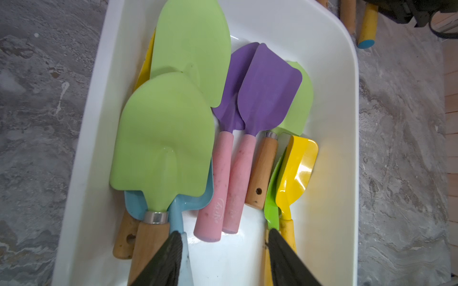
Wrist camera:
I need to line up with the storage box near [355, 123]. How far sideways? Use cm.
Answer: right 14.7
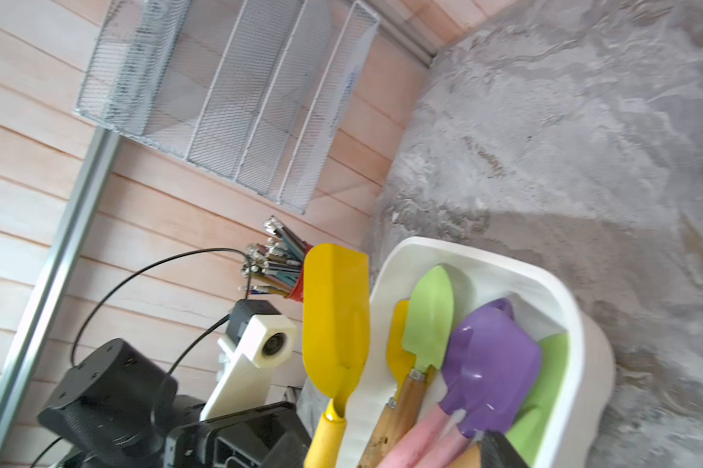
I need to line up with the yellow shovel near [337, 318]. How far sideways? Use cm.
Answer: left 3.4
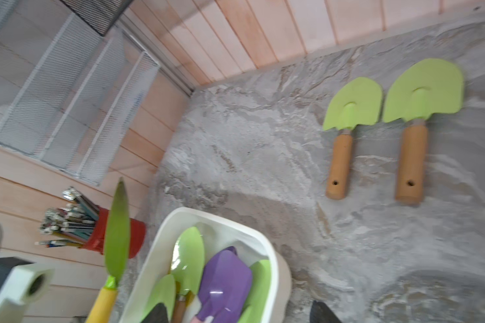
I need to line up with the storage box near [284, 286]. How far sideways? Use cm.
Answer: right 4.5
